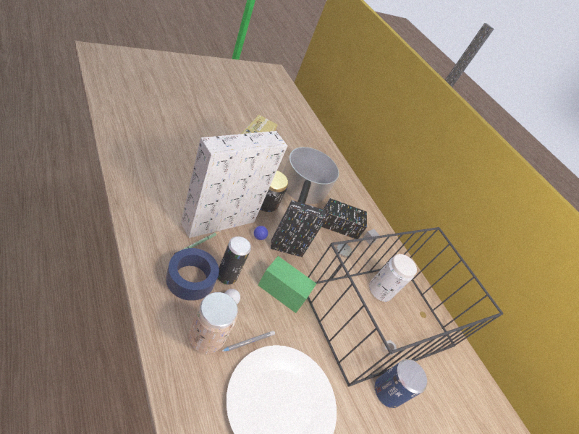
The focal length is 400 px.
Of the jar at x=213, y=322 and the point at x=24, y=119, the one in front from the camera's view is the jar at x=213, y=322.
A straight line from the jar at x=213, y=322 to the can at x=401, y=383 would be 42.1 centimetres long.
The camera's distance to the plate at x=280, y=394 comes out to 83.9 centimetres.
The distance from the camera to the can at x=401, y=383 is 84.1 centimetres.
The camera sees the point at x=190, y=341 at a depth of 83.8 centimetres.
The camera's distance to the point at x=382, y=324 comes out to 105.9 centimetres.
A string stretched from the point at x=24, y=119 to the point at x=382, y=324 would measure 224.8 centimetres.
